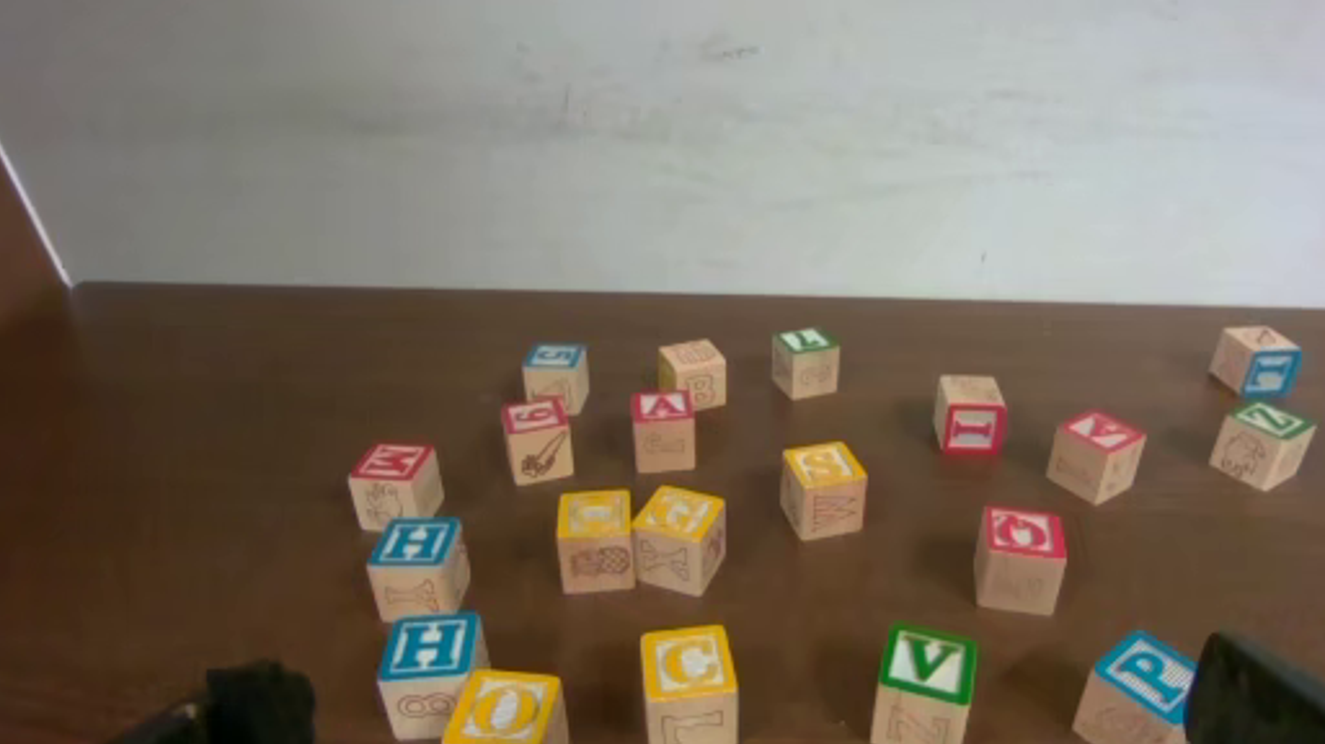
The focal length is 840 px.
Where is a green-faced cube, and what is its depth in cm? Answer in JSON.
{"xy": [1266, 437], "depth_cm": 41.0}
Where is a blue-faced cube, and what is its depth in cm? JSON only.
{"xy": [432, 649], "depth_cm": 28.5}
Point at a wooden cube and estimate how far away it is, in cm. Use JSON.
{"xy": [1132, 703], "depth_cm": 27.0}
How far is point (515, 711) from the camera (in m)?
0.265
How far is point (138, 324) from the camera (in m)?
0.592
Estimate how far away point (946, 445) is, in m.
0.444
